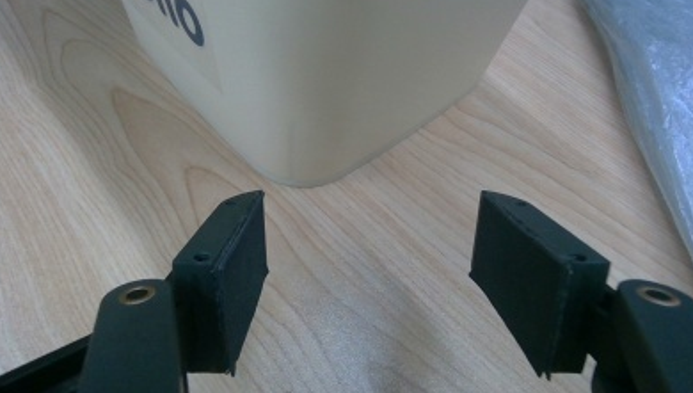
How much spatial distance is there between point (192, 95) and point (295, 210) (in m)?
0.07

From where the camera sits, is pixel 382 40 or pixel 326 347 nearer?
pixel 382 40

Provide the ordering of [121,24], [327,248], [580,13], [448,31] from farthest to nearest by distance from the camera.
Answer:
[580,13] > [121,24] > [327,248] > [448,31]

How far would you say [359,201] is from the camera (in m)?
0.15

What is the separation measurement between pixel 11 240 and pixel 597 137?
0.25 metres

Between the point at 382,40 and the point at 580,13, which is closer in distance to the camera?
the point at 382,40

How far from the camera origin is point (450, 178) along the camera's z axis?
6.46 inches

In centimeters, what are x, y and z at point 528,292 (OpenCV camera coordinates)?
(3.7, 1.9, 7.9)

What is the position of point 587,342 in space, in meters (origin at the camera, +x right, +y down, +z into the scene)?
(0.044, 0.026, 0.071)

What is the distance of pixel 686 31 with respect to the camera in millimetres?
224

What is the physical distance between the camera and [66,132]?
0.15 m

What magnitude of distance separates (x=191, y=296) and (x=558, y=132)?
186mm

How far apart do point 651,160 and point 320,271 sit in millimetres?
157

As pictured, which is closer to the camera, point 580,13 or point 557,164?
point 557,164

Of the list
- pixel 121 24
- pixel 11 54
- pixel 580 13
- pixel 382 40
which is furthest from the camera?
pixel 580 13

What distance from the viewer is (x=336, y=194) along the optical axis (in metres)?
0.15

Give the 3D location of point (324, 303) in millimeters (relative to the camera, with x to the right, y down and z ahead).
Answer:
(-7, 35, 127)

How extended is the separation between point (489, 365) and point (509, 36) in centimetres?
19.2

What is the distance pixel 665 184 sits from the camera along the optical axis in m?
0.17

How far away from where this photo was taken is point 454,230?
0.492ft

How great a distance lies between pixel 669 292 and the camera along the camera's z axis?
0.06 metres

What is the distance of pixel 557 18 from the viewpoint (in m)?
0.25

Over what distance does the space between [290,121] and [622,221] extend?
0.14 m
